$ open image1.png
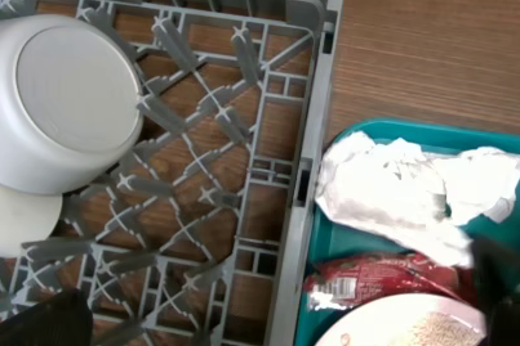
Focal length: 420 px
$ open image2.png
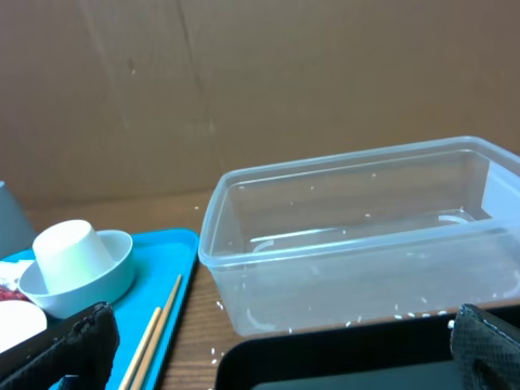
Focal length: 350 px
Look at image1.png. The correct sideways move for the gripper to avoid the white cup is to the right.
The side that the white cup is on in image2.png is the left.
